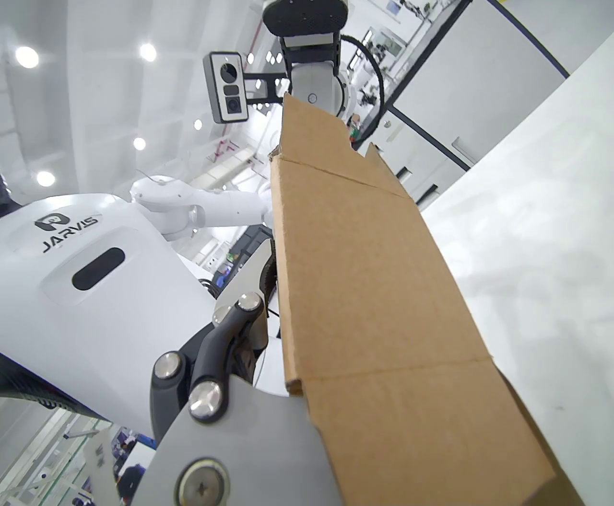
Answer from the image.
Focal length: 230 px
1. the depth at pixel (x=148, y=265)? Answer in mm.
332 mm
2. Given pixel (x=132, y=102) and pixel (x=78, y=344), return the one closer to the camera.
Pixel (x=78, y=344)
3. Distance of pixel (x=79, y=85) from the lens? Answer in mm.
3156 mm
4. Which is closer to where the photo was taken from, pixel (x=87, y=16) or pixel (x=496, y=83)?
Pixel (x=496, y=83)
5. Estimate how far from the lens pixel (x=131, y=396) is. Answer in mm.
269 mm
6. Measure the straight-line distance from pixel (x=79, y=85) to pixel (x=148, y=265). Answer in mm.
4734 mm
